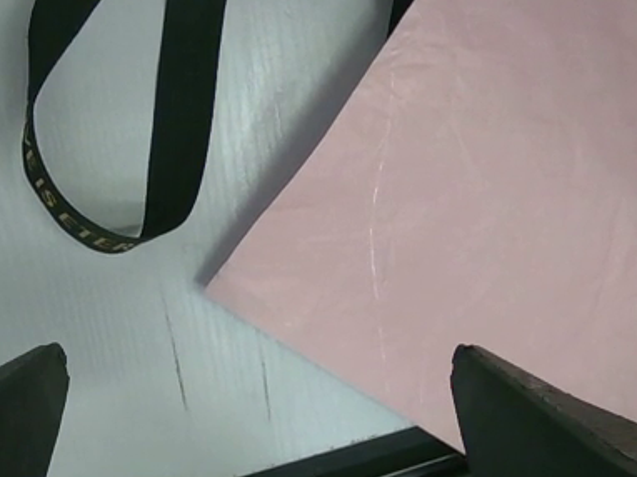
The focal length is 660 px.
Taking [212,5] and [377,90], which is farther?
[377,90]

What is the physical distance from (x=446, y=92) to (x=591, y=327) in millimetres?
164

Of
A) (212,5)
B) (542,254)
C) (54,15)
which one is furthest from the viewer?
(542,254)

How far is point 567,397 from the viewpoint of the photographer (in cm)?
10.4

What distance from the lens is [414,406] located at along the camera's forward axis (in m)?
0.33

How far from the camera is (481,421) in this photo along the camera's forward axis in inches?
4.91

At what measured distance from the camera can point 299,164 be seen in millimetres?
293

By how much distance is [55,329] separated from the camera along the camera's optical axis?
26.2 cm

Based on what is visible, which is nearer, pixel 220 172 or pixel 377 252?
pixel 220 172

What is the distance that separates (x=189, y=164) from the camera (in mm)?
269

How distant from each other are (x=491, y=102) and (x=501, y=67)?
0.65 inches

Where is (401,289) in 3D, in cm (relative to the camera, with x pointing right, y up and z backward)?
(3.8, -2.5, -31.5)

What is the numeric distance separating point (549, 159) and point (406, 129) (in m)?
0.09

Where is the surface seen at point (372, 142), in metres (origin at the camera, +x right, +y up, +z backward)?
(0.022, 0.044, -0.295)

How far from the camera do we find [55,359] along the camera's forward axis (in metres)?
0.13

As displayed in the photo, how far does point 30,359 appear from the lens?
4.69 inches

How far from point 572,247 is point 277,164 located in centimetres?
17.0

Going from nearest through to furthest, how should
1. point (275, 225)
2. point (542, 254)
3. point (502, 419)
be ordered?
point (502, 419)
point (275, 225)
point (542, 254)

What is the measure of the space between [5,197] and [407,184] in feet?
0.59

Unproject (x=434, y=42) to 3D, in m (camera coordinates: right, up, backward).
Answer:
(0.050, 0.088, -0.296)

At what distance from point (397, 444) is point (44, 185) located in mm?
228

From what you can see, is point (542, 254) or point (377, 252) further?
point (542, 254)

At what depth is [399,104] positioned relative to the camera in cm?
29.5
